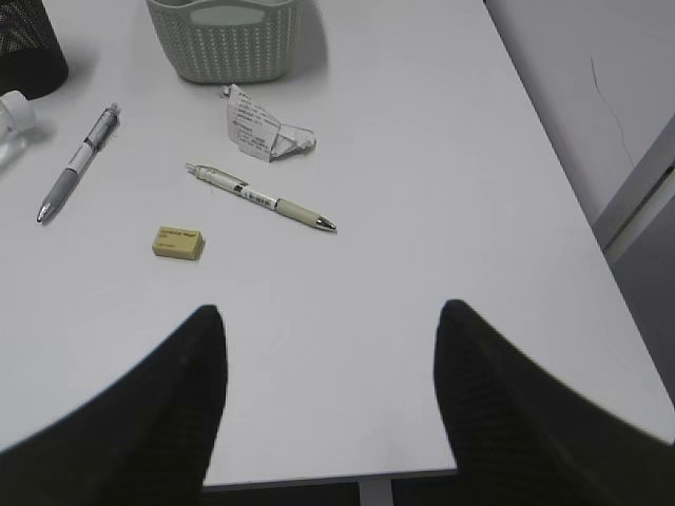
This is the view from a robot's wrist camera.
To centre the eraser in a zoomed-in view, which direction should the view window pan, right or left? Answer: Left.
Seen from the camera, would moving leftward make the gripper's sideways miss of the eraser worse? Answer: No.
